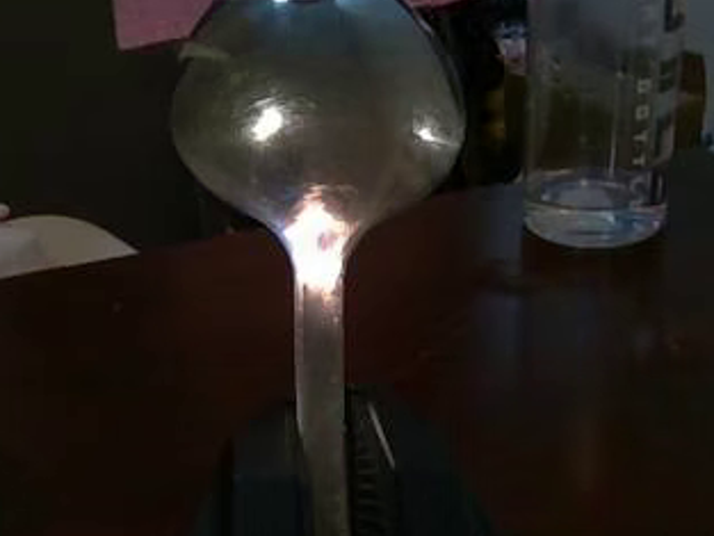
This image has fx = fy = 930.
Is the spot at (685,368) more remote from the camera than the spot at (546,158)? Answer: no
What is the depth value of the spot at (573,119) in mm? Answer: 497 mm
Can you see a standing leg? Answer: no
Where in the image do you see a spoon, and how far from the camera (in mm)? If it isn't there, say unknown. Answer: (320,106), 121 mm
